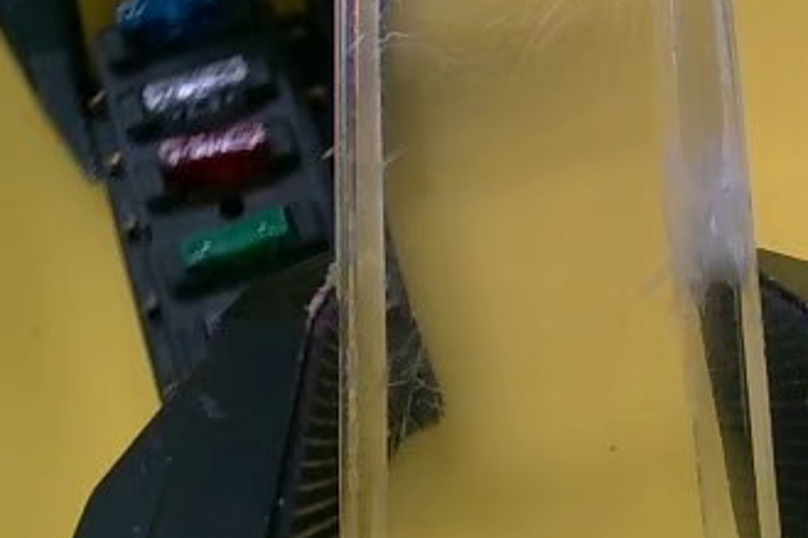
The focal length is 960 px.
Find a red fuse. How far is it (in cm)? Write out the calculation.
Location: (227, 158)
Edges: (163, 172), (270, 147)
Size in pixels = sqrt((270 - 163)^2 + (172 - 147)^2) = 110 px
Actual size: about 2.0 cm
Distance = focal length * actual size / size in pixels = 960 * 2.0 / 110 = 17.5 cm
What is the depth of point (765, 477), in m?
0.08
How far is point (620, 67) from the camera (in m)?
0.10
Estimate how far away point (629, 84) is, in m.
0.10
